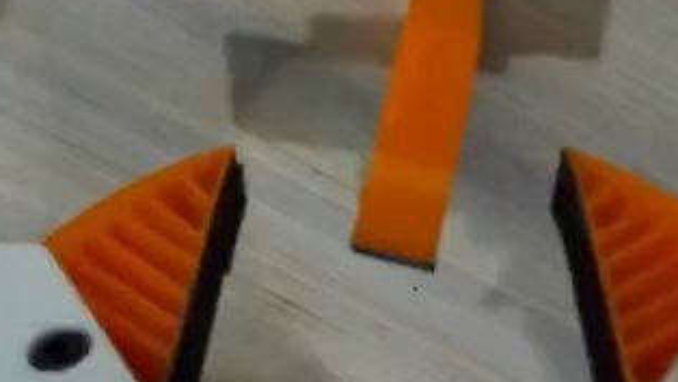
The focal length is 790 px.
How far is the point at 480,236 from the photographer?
28.1cm

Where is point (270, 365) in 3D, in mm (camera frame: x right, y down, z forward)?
(-28, 72, 331)

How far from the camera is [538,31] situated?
237mm

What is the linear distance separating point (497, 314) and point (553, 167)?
6.7 cm

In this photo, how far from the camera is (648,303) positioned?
158 millimetres

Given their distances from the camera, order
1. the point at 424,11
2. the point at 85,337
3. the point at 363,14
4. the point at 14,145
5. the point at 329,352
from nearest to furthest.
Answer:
the point at 85,337
the point at 424,11
the point at 363,14
the point at 14,145
the point at 329,352

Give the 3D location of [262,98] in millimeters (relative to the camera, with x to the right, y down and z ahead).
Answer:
(-26, -31, 265)

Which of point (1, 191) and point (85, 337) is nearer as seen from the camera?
point (85, 337)

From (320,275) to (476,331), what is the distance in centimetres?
6.4

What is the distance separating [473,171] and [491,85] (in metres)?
0.033

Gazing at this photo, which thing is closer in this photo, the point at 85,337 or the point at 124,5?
the point at 85,337

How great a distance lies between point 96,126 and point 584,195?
176mm

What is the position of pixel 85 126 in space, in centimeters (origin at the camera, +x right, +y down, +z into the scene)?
(-8.9, -2.3, 28.2)

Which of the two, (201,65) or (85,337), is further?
(201,65)

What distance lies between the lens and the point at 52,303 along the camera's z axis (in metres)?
0.162

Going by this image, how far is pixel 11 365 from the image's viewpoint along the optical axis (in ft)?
0.482

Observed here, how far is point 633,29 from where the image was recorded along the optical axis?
23.2 cm

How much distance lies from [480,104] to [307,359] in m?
0.134

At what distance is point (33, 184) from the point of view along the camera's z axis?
0.299 m

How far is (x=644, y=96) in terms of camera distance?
243 mm

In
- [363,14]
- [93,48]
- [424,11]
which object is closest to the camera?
[424,11]

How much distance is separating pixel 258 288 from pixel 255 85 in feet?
0.283

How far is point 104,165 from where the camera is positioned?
0.951ft
